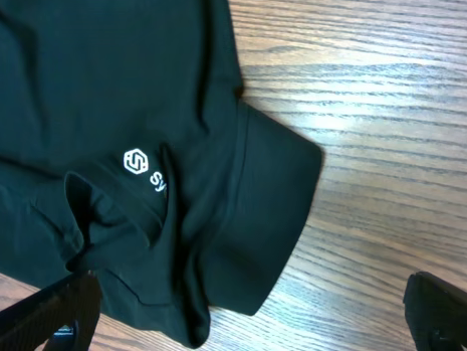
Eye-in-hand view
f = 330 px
How far is the black fabric seen at (86, 74) beyond where the jaws currently end, along the gripper axis (centimeters)? Round it. Spell it out.
Twenty-three centimetres
Which way should you move, and how far in each direction, so you point directly at the black fabric seen at (86, 74) (centimeters)? Round it. Spell it out.
Fifteen centimetres to the left, three centimetres up
